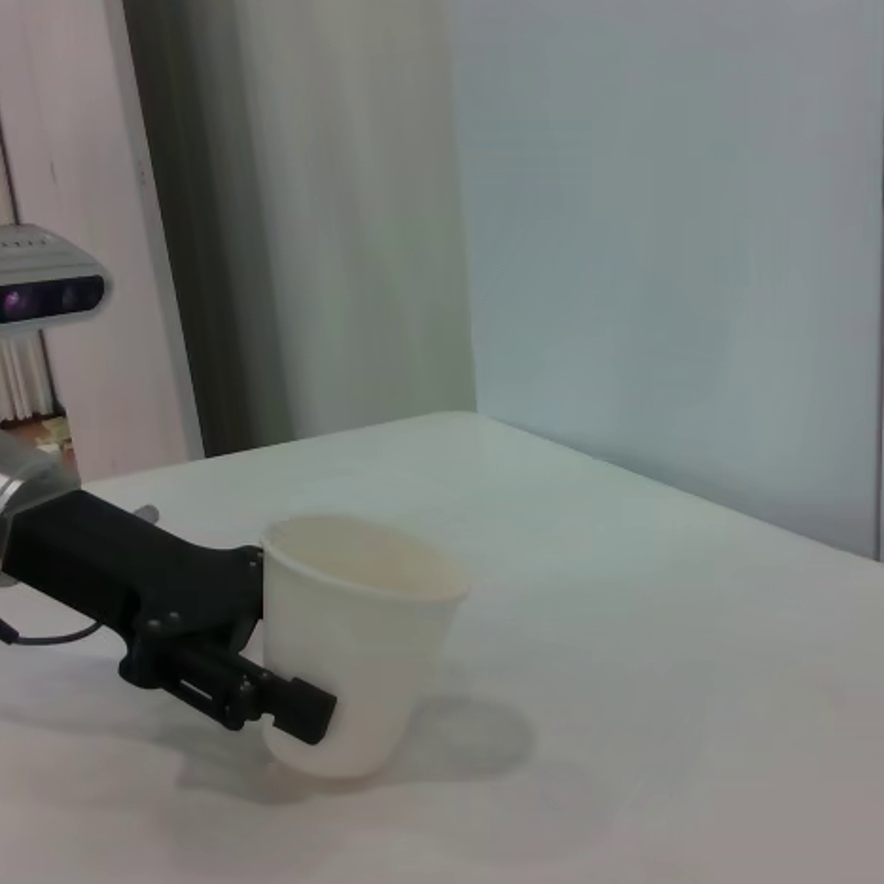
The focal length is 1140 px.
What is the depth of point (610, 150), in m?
0.72
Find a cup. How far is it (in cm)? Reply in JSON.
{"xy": [364, 599], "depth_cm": 38.5}
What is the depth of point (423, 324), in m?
1.28
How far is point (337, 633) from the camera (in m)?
0.39
